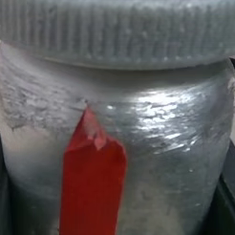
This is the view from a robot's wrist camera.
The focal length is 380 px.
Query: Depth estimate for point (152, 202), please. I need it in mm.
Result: Approximately 63 mm
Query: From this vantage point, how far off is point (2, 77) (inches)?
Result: Approximately 2.4 in
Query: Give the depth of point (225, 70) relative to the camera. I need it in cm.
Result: Approximately 6.4 cm
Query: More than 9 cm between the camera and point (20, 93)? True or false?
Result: False
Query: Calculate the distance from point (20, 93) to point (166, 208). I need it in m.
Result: Approximately 0.030 m
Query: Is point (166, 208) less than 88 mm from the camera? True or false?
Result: True
